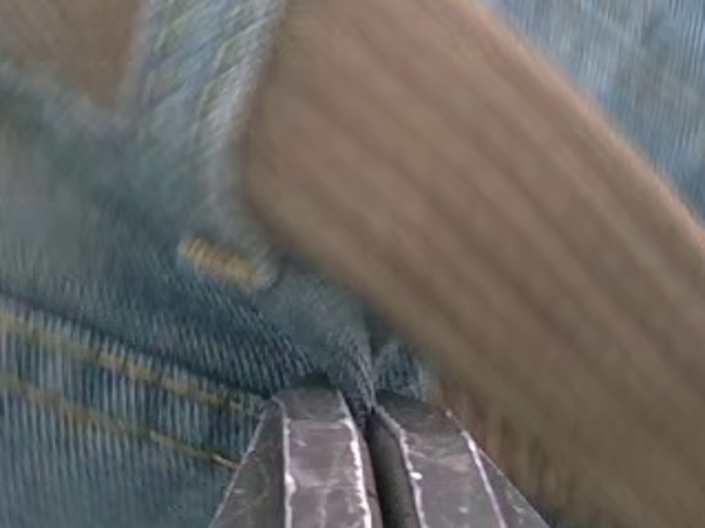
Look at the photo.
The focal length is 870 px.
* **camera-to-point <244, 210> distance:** 9.7 cm
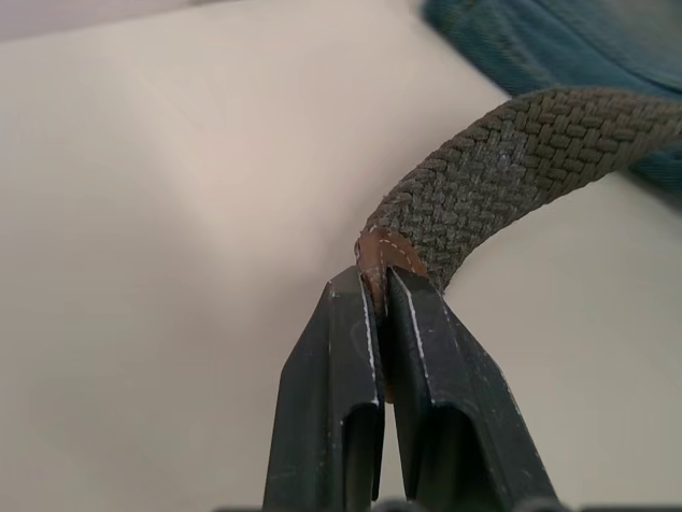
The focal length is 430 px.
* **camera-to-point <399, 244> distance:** 10.4 cm
